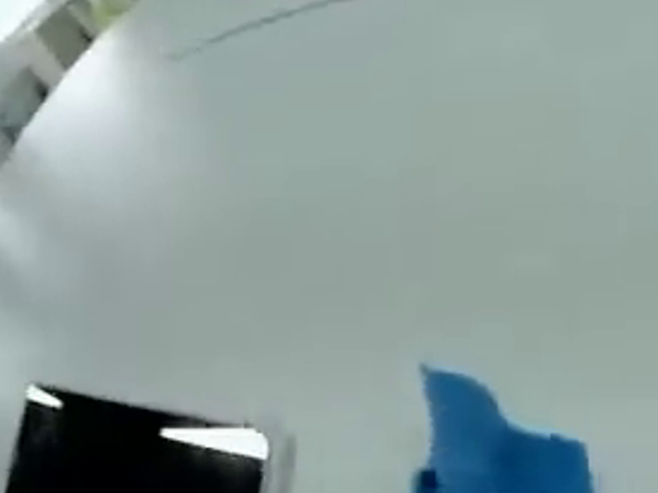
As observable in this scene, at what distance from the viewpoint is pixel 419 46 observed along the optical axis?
0.321 meters

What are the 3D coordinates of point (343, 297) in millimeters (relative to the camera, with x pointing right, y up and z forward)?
(6, -23, 223)

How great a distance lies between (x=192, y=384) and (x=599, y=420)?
185 millimetres

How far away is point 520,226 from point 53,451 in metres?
0.292

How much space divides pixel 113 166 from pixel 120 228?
0.347ft

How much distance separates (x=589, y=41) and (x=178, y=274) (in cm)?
27.9

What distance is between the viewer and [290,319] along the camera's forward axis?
230mm

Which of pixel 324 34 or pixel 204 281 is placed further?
pixel 324 34

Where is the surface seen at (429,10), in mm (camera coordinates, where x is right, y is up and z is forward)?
(65, 181, 350)

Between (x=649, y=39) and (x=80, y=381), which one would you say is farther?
(x=80, y=381)

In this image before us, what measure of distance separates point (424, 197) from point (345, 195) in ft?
0.146

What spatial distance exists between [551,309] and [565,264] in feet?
0.070

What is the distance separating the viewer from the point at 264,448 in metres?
0.191

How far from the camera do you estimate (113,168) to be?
431 mm

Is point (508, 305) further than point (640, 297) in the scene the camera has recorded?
Yes

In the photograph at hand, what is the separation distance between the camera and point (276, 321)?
0.767ft

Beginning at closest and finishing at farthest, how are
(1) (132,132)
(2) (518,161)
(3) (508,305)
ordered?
(3) (508,305) → (2) (518,161) → (1) (132,132)

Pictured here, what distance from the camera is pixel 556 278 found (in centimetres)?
18.2

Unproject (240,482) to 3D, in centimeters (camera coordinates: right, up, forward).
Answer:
(-4.0, -9.3, 18.8)

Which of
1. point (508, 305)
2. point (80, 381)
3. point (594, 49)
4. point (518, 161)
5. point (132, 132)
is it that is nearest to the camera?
point (508, 305)

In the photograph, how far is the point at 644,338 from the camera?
0.497ft

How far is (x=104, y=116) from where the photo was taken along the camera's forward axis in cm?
54.3

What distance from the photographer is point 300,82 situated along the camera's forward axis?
0.356 meters
